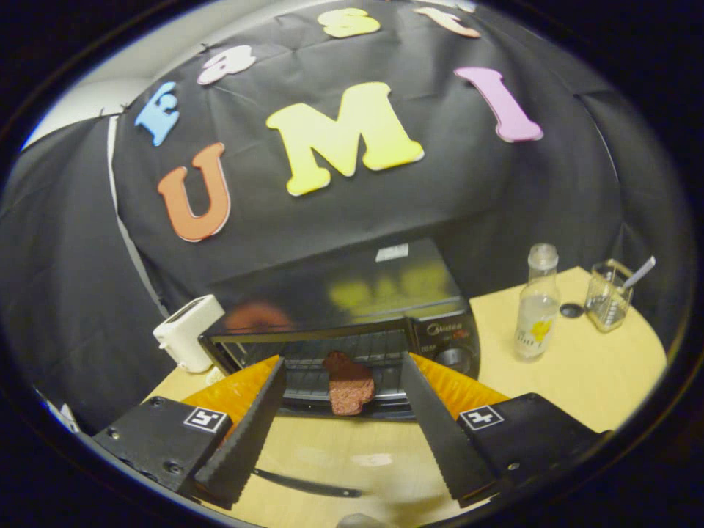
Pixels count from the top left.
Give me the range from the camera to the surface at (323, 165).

53.6cm

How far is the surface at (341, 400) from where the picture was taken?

26.0cm

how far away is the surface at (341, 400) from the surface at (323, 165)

56.0cm

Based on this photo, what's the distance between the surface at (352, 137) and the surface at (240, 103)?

38.1cm

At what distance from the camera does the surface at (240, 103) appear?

48.2cm

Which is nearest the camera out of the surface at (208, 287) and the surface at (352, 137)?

The surface at (352, 137)

